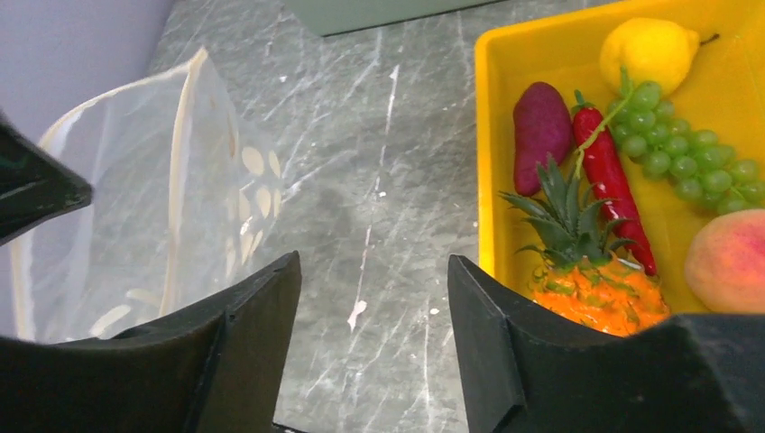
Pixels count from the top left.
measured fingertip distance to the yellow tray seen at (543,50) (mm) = 343
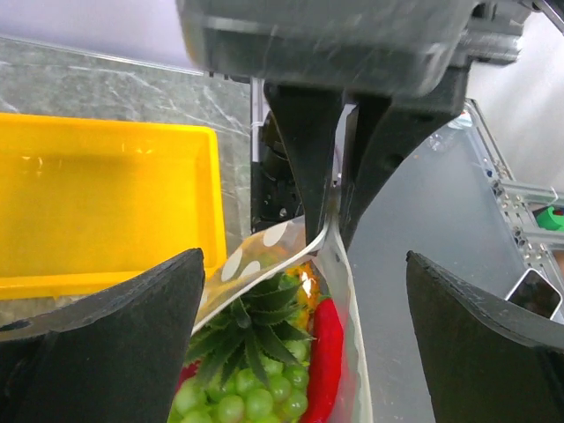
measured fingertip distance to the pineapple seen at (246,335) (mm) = 113
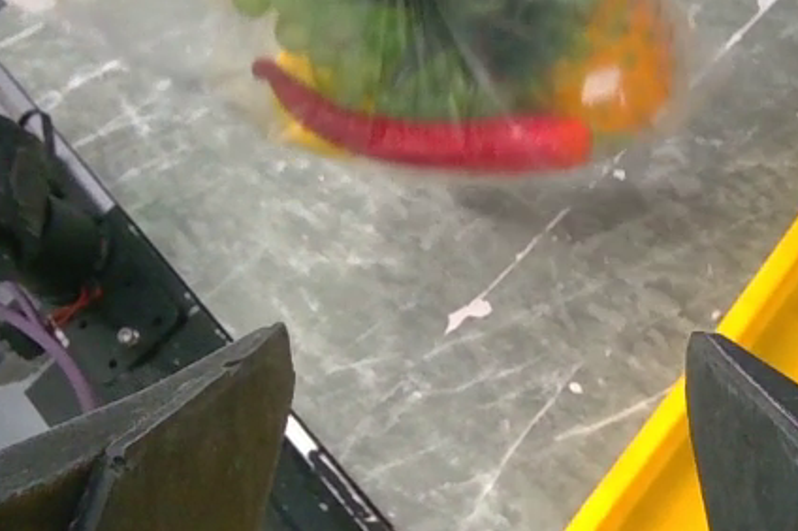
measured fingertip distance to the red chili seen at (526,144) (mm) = 227
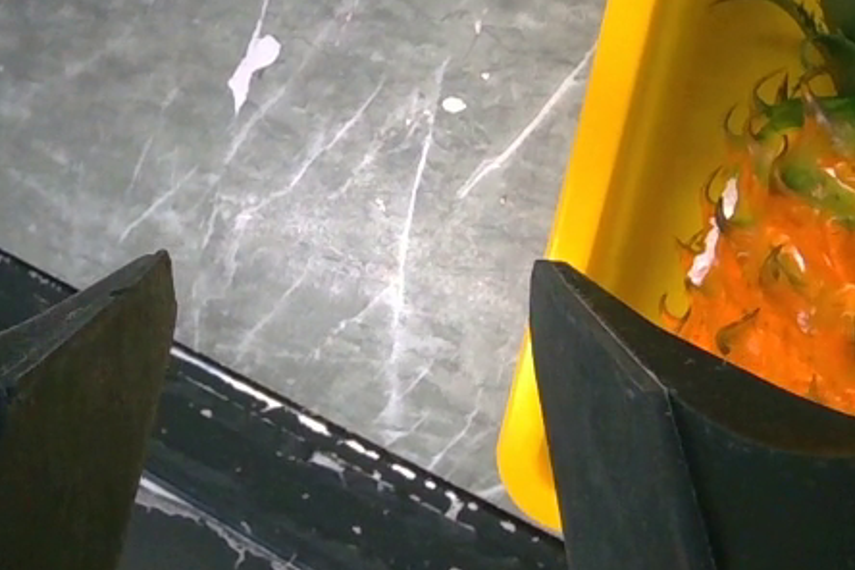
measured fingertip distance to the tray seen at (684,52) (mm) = 147
